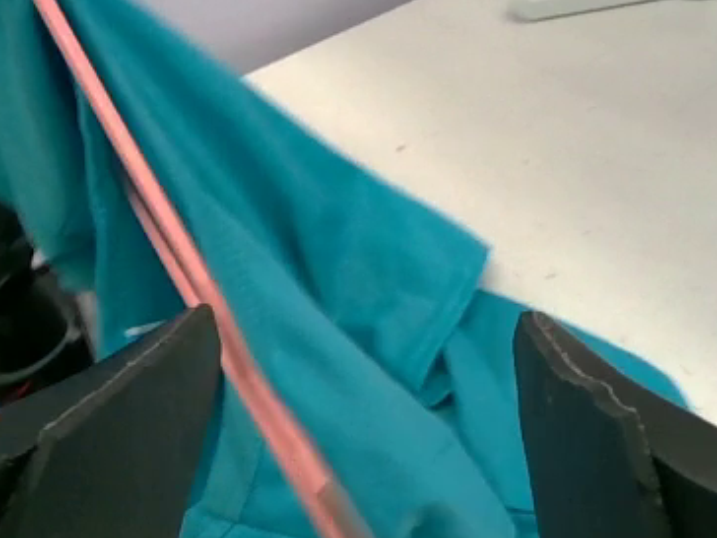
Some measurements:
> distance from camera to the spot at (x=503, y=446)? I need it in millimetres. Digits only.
374
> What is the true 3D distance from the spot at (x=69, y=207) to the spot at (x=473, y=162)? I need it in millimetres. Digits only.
377
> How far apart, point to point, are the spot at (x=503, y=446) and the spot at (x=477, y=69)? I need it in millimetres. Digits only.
412
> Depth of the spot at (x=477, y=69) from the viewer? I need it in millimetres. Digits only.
687
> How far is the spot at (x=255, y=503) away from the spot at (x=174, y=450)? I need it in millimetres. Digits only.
134
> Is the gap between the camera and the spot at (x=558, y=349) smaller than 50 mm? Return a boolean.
false
